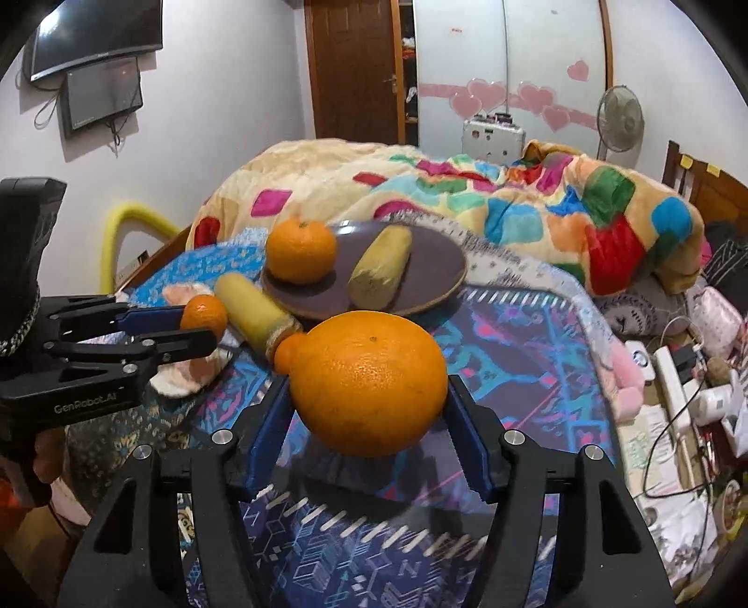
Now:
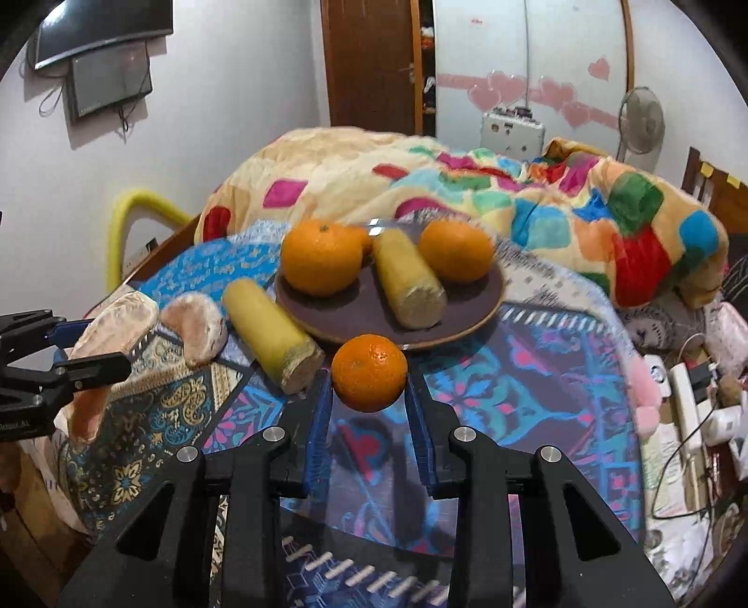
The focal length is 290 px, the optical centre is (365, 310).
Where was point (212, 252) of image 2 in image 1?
[204, 255]
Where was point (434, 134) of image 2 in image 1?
[416, 143]
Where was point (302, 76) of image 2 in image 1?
[287, 90]
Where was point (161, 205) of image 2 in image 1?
[151, 218]
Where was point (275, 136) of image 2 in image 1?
[261, 149]
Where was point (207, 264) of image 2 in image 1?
[200, 265]
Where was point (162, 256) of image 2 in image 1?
[155, 264]
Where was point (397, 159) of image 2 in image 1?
[377, 167]
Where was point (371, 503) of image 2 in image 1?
hidden
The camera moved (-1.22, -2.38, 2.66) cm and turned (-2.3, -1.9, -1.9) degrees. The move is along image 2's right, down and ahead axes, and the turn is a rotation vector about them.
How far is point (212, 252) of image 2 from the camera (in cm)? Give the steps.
Same point in image 1: (204, 255)
Lens distortion: too large to triangulate
Depth ≈ 32.7 cm
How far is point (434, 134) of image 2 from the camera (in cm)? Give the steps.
Same point in image 1: (416, 143)
Lens distortion: too large to triangulate
Depth ≈ 169.8 cm
